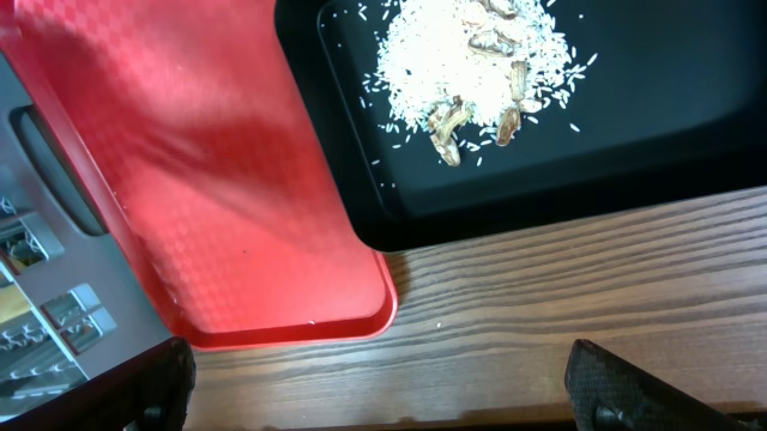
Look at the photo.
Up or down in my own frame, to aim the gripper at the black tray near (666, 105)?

up

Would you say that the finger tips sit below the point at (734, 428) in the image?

no

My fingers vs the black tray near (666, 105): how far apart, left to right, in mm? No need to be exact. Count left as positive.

-167

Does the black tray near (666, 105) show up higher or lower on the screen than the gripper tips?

higher

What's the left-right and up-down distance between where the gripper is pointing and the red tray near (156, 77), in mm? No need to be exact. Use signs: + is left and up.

[196, 41]

